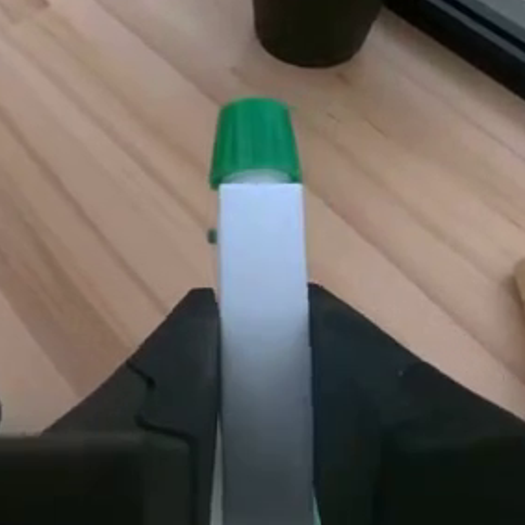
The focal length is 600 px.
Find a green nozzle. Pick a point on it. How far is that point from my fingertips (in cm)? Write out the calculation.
Where the fingertips would meet: pixel (255, 313), depth ~ 10.9 cm
Green nozzle: pixel (255, 145), depth ~ 10.3 cm
Forward = object depth - fingertip depth = 10.3 - 10.9 = -0.6 cm
Right of the fingertips ~ -0.1 cm
Down from the fingertips ~ -3.0 cm
Straight-line distance = sqrt(forward**2 + right**2 + down**2) = sqrt((-0.6)**2 + (-0.1)**2 + (-3.0)**2) = 3.1 cm
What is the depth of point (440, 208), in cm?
29.2
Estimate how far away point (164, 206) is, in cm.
29.2
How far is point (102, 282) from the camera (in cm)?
27.1
